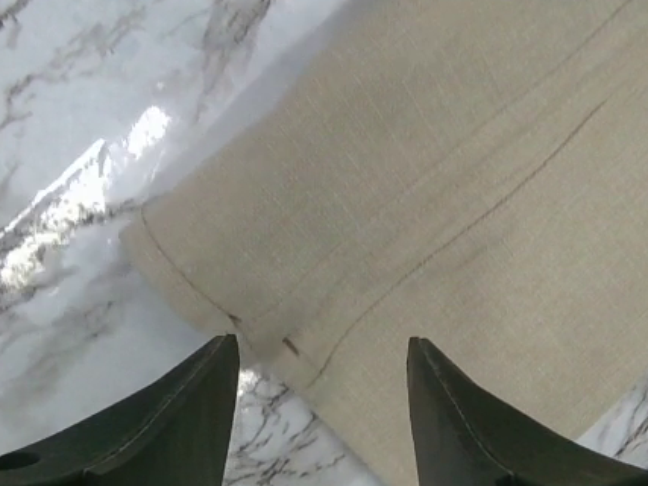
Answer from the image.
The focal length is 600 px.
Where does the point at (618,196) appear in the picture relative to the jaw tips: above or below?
above
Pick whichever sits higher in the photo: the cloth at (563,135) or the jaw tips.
the cloth at (563,135)
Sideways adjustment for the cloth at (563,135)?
8.3 cm right
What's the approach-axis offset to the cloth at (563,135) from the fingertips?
9.1 cm
